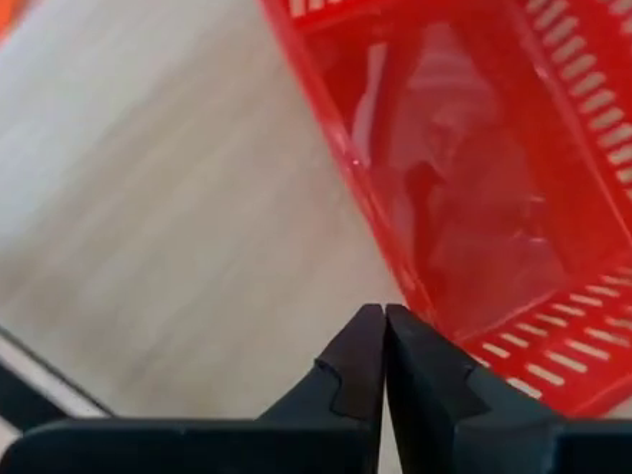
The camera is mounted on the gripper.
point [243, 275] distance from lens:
0.156 metres
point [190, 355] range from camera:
0.152 metres
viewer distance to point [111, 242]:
0.157 metres
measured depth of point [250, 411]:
0.150 metres
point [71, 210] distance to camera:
0.157 metres
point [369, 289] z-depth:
0.156 metres
